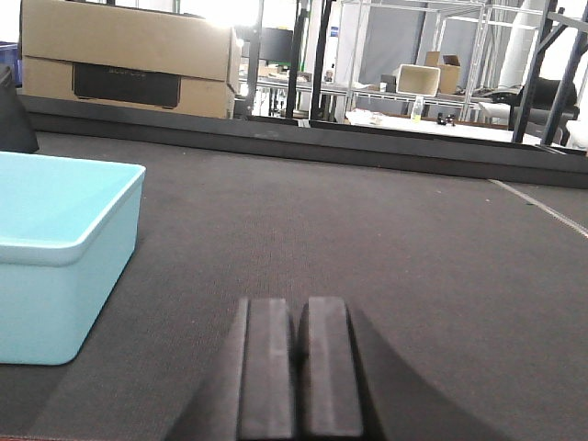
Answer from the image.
**Question:** What's the distance to the blue bin located at <60, 249> from the camera position?
**Answer:** 30.8 cm

**Question:** At what distance from the camera does the point at <195, 155> appear?
**Answer:** 105.2 cm

**Question:** nearer the camera? the point at <432, 292> or the point at <293, 351>
**Answer:** the point at <293, 351>

**Question:** which one is more distant the point at <96, 21> or the point at <43, 254>
**Answer:** the point at <96, 21>

**Question:** I wonder if the point at <191, 67> is further away from the camera than the point at <73, 419>. Write 1 for yes and 0 for no.
**Answer:** 1

**Question:** If you measured straight from the blue bin located at <60, 249> to the point at <432, 292> with a ruler, what would you get?
**Answer:** 39.4 cm

**Question:** Roughly how far is the point at <43, 254> from the point at <191, 67> in the actual scene?
**Answer:** 87.5 cm

